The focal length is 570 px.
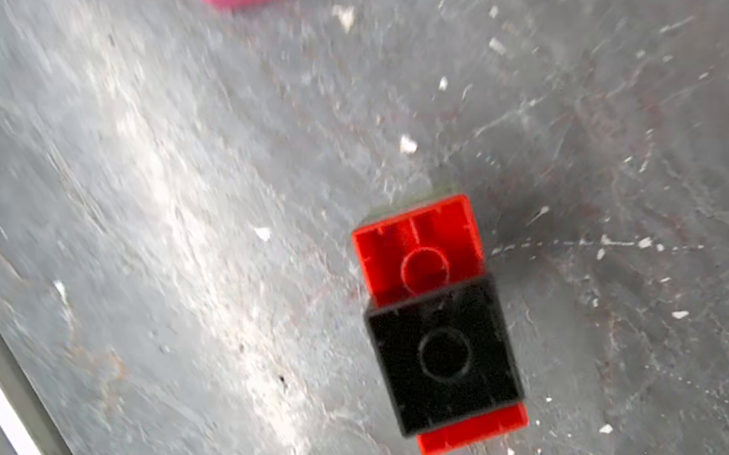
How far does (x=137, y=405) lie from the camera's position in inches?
10.63

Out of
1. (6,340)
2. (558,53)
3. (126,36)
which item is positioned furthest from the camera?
(6,340)

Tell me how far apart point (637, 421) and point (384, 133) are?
0.560ft

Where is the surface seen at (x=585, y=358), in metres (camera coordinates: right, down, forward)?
(0.102, 0.056, 0.244)

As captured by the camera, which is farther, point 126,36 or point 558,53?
point 126,36

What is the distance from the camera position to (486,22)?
0.763ft

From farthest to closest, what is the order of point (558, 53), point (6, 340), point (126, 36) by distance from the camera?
point (6, 340) > point (126, 36) > point (558, 53)

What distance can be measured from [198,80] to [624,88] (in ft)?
0.57

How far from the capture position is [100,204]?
260 millimetres

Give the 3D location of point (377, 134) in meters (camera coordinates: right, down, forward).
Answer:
(0.007, -0.035, 0.243)

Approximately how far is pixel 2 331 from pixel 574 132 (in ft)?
0.85

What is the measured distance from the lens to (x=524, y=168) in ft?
0.78

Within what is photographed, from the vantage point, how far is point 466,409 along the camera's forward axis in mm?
132

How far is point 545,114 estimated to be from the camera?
0.23 m

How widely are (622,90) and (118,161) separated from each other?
0.21 m

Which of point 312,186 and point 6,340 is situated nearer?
point 312,186

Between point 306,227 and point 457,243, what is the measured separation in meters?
0.11

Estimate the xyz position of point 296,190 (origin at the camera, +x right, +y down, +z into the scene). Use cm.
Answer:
(-2.6, -1.3, 25.0)

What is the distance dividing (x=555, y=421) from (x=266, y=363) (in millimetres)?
136

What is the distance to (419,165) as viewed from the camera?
9.54 inches

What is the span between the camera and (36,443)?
27.9 centimetres

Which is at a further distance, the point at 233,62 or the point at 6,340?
the point at 6,340

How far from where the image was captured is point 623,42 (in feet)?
0.74
